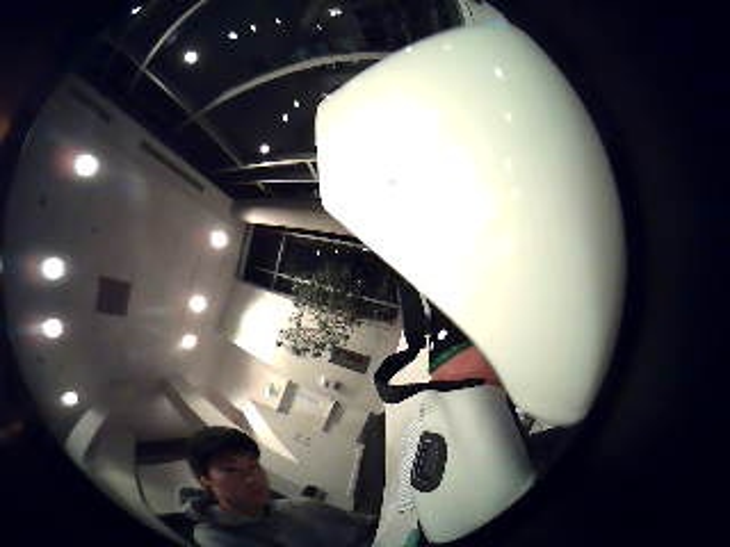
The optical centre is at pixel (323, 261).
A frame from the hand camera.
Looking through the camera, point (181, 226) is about 2.53 m away.
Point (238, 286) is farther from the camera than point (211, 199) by 1.06 m.
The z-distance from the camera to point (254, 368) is 3.41 m.
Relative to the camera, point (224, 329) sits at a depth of 3.76 m.
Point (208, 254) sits 3.25 m from the camera.
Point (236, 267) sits 4.13 m from the camera.
